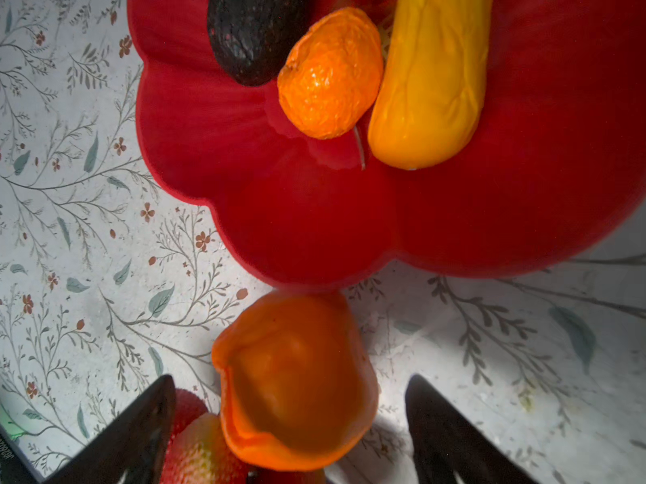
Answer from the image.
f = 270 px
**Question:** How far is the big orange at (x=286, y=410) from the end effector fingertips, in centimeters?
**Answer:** about 0.7 centimeters

